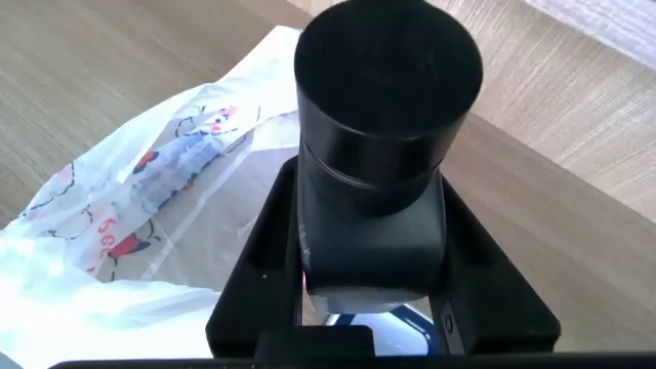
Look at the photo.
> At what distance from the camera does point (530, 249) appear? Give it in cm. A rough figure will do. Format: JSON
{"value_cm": 37}
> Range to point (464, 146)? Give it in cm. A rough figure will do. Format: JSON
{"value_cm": 41}
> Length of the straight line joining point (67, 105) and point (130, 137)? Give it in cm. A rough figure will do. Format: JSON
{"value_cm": 13}
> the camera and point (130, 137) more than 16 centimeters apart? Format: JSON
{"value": true}
